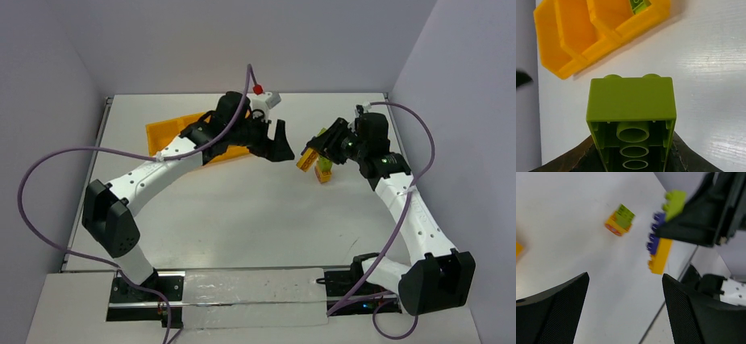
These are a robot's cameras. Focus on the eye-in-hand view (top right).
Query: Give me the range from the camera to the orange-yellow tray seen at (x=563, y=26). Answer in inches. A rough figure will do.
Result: 21
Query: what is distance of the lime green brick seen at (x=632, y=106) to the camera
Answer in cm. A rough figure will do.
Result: 9
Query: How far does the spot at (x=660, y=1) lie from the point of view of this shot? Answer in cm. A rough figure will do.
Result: 37
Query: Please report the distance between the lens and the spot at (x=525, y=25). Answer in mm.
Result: 851
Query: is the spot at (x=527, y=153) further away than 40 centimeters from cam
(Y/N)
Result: Y
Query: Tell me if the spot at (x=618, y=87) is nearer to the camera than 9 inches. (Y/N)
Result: Y
